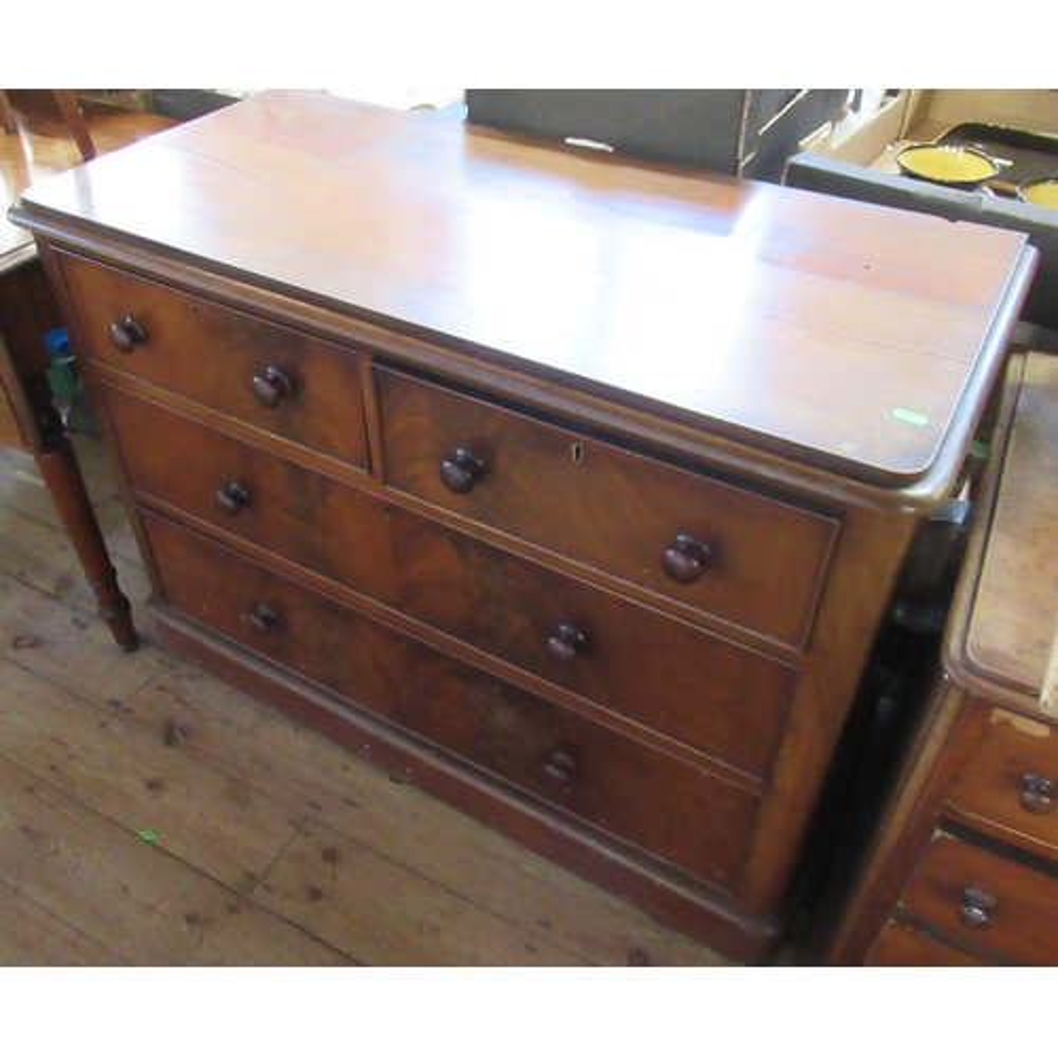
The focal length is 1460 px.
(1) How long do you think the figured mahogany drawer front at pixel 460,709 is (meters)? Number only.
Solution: 0.92
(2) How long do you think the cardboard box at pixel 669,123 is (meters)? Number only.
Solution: 0.47
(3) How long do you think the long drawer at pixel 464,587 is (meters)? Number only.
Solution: 0.94
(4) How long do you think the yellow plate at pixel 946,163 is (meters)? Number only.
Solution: 0.14
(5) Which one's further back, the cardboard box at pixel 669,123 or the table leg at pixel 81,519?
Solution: table leg
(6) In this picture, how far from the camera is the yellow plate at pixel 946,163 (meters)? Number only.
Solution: 2.03
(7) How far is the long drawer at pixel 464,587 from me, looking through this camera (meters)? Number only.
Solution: 1.85
